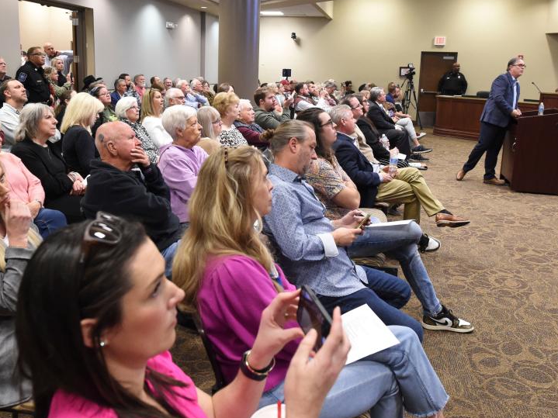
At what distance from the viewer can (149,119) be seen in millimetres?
5094

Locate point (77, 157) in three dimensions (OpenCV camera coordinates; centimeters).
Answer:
(-151, -38, 413)

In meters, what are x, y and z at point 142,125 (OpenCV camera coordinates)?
(-1.25, -0.77, 5.06)

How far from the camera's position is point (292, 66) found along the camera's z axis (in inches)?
737

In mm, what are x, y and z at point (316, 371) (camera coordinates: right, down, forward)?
(67, 294, 1010)

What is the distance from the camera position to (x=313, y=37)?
59.8ft

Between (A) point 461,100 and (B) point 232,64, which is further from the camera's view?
(A) point 461,100

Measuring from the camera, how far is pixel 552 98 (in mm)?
10859

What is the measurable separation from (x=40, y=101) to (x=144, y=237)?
21.4 feet

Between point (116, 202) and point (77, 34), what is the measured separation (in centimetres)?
909

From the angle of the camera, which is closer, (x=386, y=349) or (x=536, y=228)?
(x=386, y=349)

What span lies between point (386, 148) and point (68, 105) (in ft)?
11.2

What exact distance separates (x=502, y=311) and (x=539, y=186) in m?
3.91

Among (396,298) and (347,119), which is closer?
(396,298)

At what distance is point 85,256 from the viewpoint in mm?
872

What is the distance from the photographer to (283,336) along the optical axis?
1.22 m

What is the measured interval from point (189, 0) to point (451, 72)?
7383 millimetres

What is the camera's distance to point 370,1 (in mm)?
16853

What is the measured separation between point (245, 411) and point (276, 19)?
61.4 ft

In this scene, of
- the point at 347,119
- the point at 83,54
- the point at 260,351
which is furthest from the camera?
the point at 83,54

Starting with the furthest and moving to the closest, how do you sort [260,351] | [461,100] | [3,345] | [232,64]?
[461,100], [232,64], [3,345], [260,351]

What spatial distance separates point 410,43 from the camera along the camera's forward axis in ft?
53.9

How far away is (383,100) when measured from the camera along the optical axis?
9.01 m
